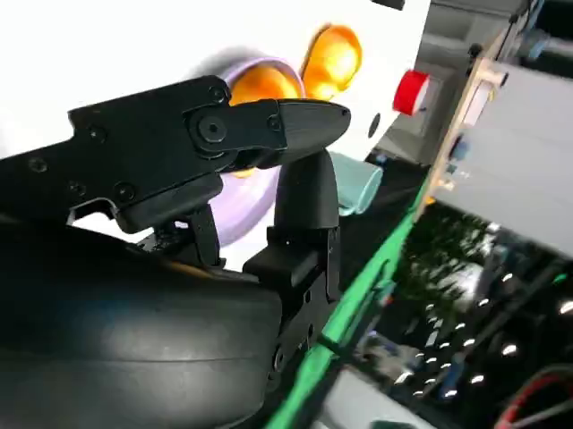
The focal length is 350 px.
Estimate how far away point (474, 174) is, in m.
2.234
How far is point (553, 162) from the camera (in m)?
1.931
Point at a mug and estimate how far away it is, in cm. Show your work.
Pixel: (359, 179)
Edge pixels: (356, 160), (364, 212)
Size in pixels = √((364 − 356)² + (212 − 160)²) = 53 px
True size ≈ 8.5 cm
Depth = focal length × true size ÷ size in pixels = 350 × 8.5 ÷ 53 = 56.1 cm
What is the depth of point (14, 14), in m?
0.165
